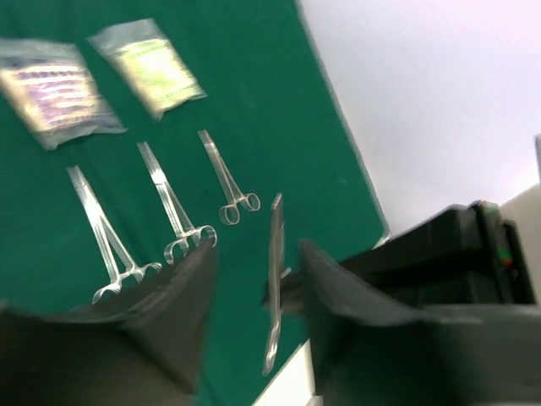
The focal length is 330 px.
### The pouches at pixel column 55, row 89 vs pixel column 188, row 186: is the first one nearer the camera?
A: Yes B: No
A

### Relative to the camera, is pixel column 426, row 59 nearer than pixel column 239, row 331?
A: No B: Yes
A

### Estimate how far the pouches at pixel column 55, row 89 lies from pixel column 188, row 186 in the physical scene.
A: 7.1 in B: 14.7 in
A

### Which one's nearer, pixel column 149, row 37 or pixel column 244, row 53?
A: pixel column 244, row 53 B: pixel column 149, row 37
B

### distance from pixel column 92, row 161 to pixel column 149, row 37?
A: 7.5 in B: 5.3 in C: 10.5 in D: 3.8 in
A

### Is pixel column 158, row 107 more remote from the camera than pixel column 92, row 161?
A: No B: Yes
B

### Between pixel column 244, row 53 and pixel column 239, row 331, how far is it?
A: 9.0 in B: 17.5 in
B

